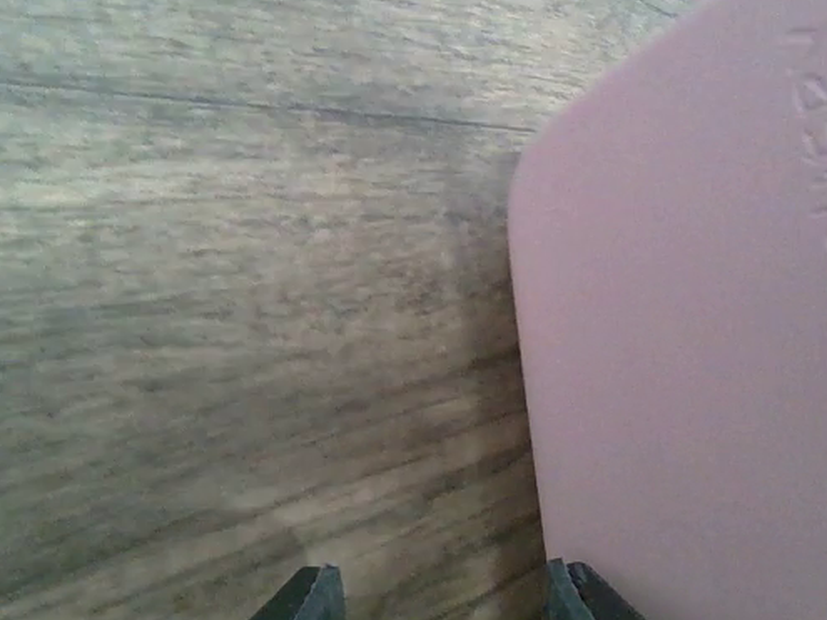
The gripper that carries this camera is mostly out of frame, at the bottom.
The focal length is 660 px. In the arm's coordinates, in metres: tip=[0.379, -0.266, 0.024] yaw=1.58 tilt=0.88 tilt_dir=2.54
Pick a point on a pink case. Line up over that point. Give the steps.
Pink case: at (740, 221)
Spot straight below the gripper: (396, 596)
Offset right in the image ≈ 0.005 m
Offset up in the image ≈ 0.042 m
Image right, in the arm's axes = (cos(yaw), sin(yaw)) = (cos(1.58), sin(1.58)) = (-0.009, 1.000)
Image up, in the arm's axes = (-sin(yaw), cos(yaw)) = (-1.000, -0.009)
Move = offset right * image right + offset up * image up = 0.005 * (-0.009, 1.000) + 0.042 * (-1.000, -0.009) = (-0.042, 0.005) m
Target = tip + move = (0.379, -0.266) + (-0.042, 0.005) = (0.337, -0.261) m
Distance to move = sqrt((-0.042)^2 + 0.005^2) = 0.042 m
Already lined up (within 0.02 m)? 0.042 >= 0.02, so no
